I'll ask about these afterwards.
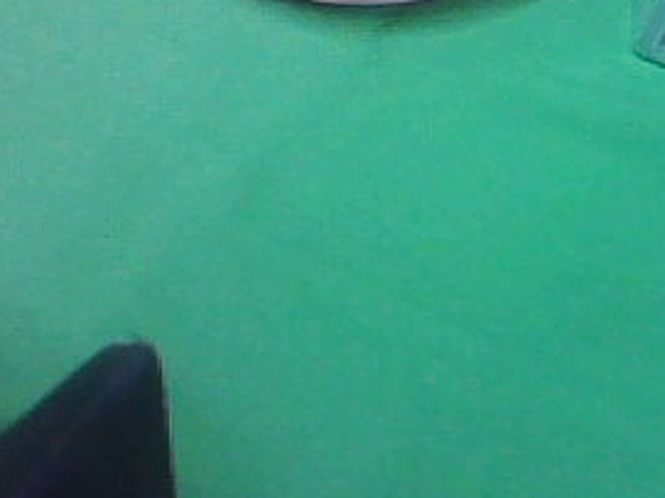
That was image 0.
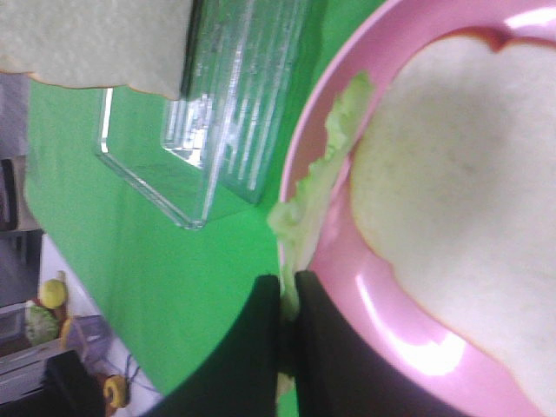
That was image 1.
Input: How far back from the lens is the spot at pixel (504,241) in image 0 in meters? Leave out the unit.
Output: 0.411
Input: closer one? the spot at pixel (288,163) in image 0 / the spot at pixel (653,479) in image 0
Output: spot at pixel (653,479) in image 0
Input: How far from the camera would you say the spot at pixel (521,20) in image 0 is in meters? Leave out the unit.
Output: 0.464
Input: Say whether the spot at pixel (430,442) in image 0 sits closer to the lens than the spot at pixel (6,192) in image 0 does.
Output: Yes
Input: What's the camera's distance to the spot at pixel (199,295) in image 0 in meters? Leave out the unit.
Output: 0.408
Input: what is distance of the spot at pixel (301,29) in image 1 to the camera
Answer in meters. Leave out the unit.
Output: 0.228
